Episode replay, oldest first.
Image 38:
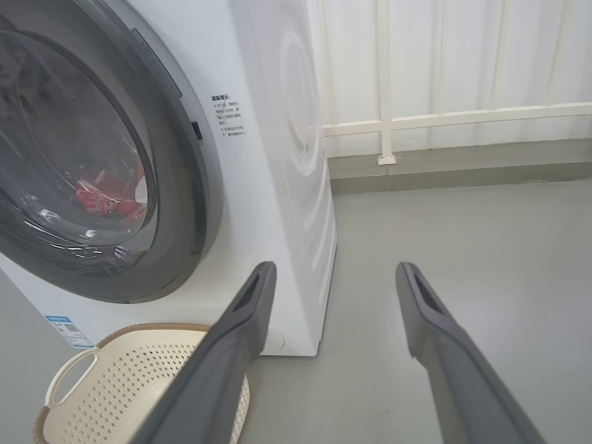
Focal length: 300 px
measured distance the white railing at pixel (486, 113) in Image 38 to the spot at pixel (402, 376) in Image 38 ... 1093 millimeters
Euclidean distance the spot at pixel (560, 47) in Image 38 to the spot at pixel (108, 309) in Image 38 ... 1549 millimeters
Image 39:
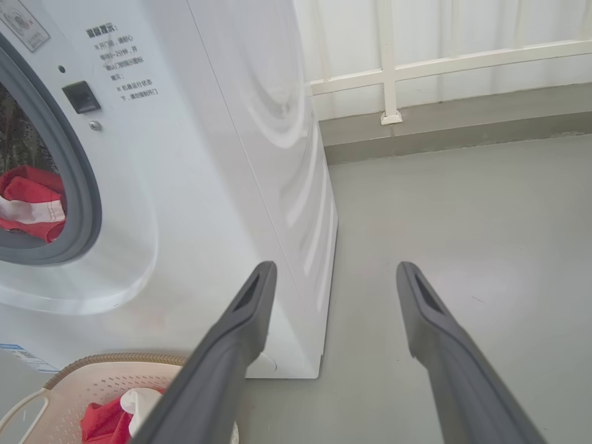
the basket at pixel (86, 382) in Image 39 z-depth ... 490 millimeters
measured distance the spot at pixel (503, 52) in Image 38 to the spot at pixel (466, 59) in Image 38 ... 125 millimeters
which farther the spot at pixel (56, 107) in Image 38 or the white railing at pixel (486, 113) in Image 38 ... The white railing at pixel (486, 113) in Image 38
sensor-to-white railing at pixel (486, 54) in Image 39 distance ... 965 millimeters
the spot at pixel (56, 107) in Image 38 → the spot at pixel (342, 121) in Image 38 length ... 1039 millimeters
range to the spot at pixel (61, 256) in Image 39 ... 395 millimeters
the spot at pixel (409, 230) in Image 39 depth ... 742 millimeters
